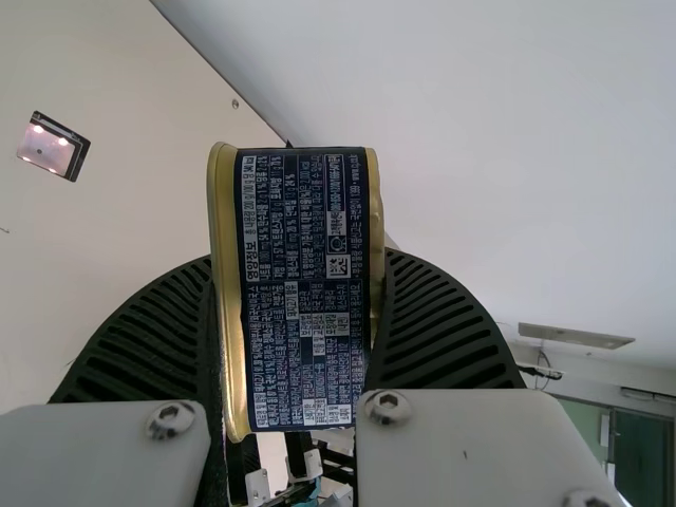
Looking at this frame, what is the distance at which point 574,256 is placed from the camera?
1.095 meters

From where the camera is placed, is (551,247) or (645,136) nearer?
(645,136)

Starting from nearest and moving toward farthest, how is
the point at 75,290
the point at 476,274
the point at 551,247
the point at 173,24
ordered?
the point at 75,290 < the point at 173,24 < the point at 551,247 < the point at 476,274

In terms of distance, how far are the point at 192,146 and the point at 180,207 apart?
9.3 centimetres

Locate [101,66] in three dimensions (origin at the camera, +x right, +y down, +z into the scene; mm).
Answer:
(-274, -210, 473)

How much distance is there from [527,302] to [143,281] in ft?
4.873

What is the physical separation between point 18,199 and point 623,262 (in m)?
1.260

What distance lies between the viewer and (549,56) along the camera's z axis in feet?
1.702

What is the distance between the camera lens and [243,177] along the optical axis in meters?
0.111

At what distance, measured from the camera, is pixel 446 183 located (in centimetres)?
88.1

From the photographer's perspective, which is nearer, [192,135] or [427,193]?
[192,135]

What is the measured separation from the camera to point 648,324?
59.68 inches

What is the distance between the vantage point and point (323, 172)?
0.112 meters

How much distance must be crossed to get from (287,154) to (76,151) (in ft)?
1.483

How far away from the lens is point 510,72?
0.556 meters

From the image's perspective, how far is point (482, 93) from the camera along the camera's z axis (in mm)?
607

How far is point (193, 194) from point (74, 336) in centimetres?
24.8

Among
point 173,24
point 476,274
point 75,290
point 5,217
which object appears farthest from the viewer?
point 476,274

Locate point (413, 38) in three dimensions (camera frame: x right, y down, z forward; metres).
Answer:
(0.099, -0.273, 0.537)

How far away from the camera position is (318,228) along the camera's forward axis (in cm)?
11.3

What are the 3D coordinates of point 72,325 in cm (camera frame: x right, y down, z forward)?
(-31.1, 9.3, 47.8)

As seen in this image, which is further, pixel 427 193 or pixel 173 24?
pixel 427 193

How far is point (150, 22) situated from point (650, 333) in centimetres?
192.5
